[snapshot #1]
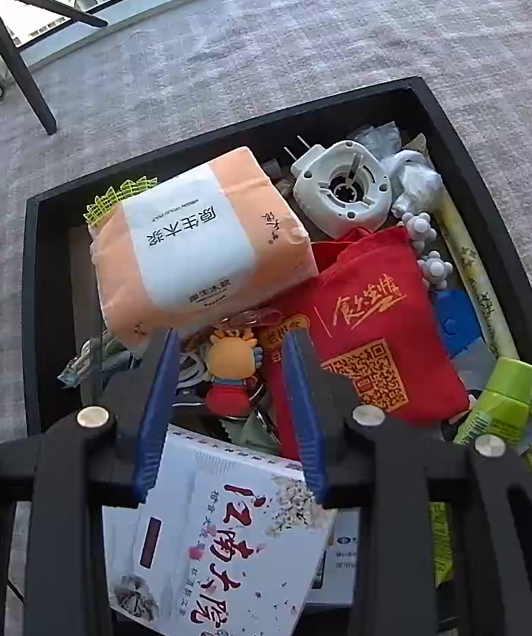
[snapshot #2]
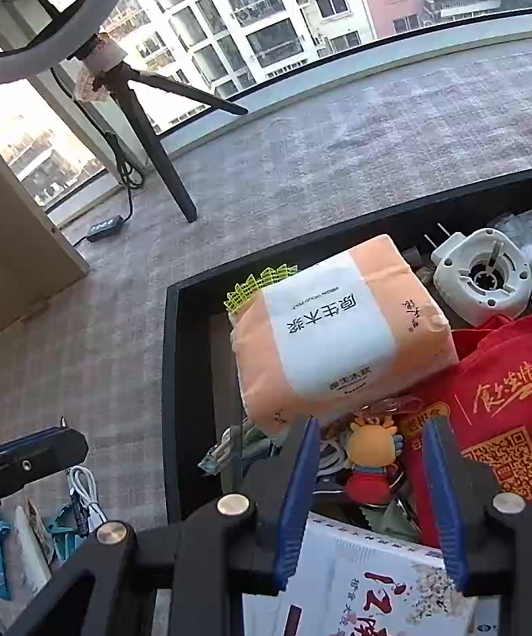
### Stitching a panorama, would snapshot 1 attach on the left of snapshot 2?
no

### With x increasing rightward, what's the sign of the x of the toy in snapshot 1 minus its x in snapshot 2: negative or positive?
negative

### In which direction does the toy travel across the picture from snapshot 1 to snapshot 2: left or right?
right

